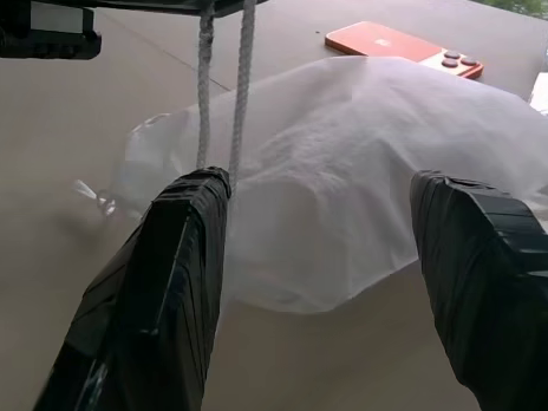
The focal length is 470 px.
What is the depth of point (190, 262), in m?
0.06
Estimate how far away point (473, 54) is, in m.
0.45
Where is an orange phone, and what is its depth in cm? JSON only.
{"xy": [366, 38], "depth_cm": 48.3}
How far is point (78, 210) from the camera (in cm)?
27.8
